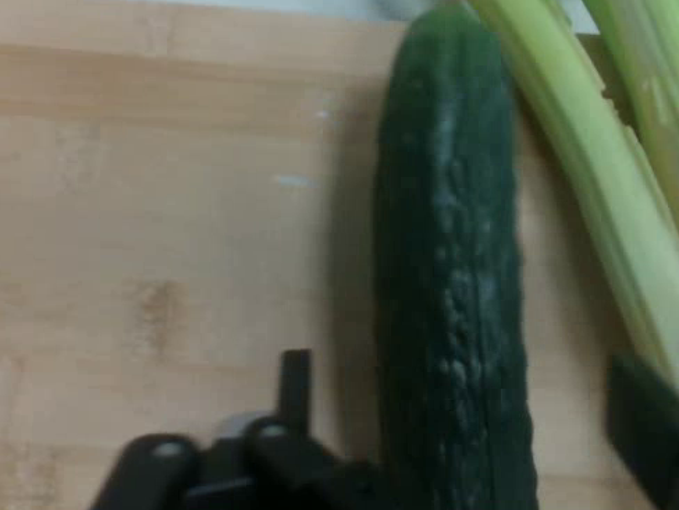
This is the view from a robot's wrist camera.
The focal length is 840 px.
Range to the point at [64, 201]?

About 9.5 inches

Give me the depth of the point at [553, 477].

About 9.0 inches

what is distance of the point at [263, 322] to the camera

About 9.3 inches

The point at [118, 368] — depth?

About 9.1 inches

how far apart the point at [633, 20] and the point at [553, 477]

About 5.3 inches

Please tell me the depth of the point at [341, 31] as seen from the camera.

About 10.5 inches

